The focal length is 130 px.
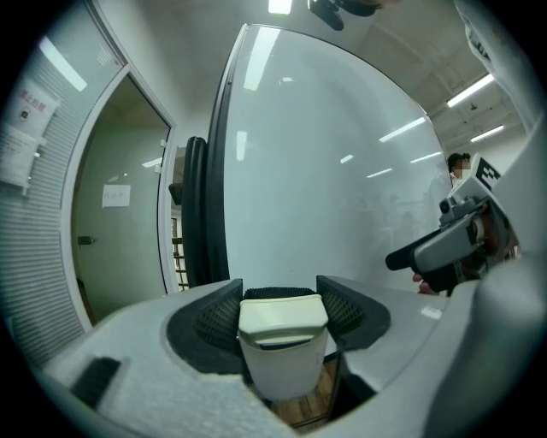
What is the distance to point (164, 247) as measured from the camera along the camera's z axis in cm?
107.4

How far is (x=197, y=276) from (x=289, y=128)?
196 millimetres

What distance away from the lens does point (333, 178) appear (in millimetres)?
155

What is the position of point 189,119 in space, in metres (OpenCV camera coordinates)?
(-1.134, -1.303, 1.268)

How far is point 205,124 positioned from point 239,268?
6.226ft

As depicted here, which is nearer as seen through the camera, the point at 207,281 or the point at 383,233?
the point at 207,281

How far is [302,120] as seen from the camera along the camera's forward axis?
153mm

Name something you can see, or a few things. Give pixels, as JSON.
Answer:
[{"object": "eraser", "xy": [281, 347]}]

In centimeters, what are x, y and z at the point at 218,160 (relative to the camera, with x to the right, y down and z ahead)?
(-6.0, -6.0, 12.2)

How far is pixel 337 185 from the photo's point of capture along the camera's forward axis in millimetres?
155

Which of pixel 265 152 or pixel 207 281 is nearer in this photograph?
pixel 207 281

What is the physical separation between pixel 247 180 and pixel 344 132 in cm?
17.3

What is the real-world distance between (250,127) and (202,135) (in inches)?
67.00

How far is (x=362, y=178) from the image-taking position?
0.168 metres

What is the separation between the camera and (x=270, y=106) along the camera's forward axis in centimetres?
14.4

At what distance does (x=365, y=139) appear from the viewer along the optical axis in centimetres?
17.8

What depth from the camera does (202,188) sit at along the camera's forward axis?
0.367 ft
